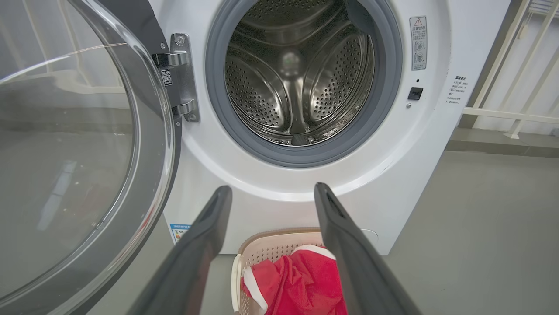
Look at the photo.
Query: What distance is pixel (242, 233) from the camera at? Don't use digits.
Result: forty-nine centimetres
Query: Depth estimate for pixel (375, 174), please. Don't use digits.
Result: forty-two centimetres
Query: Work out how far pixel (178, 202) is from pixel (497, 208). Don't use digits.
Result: one hundred four centimetres
